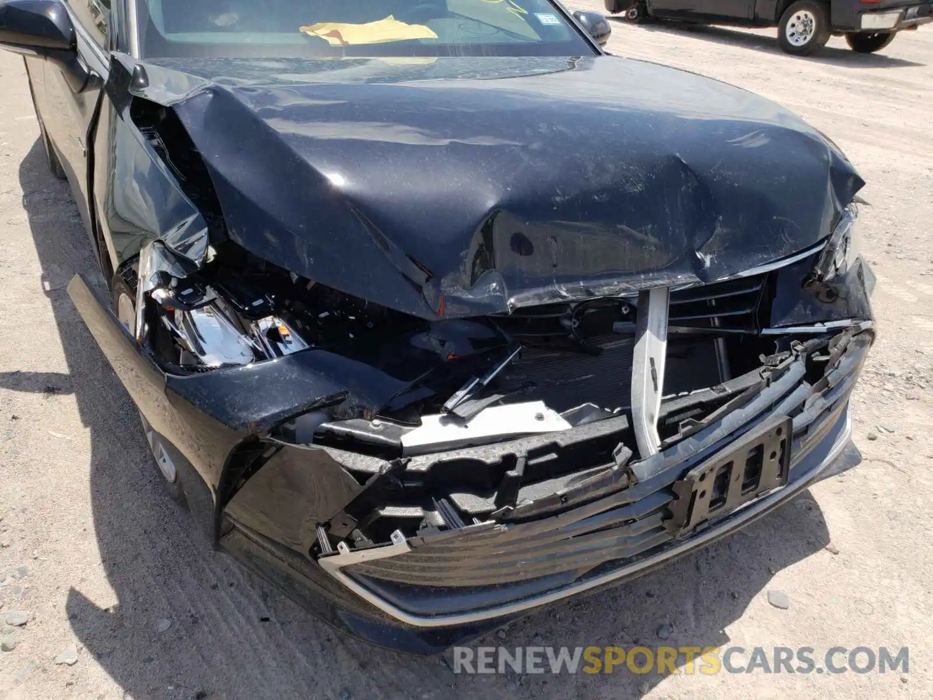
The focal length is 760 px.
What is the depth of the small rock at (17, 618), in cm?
205.1
